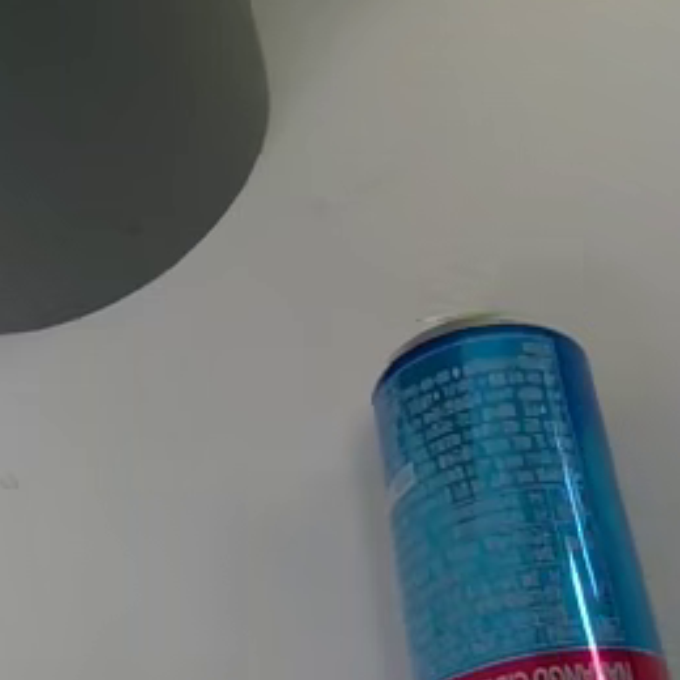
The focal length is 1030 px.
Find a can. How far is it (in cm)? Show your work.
Pixel: (527, 647)
Endpoints: (405, 667), (657, 634)
Size in the image = sqrt((657 - 405)^2 + (667 - 634)^2) = 254 px
Actual size ≈ 5.2 cm
Distance = focal length * actual size / size in the image = 1030 * 5.2 / 254 = 21.1 cm
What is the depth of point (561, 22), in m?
0.332
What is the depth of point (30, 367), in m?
0.318
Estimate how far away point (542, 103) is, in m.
0.320
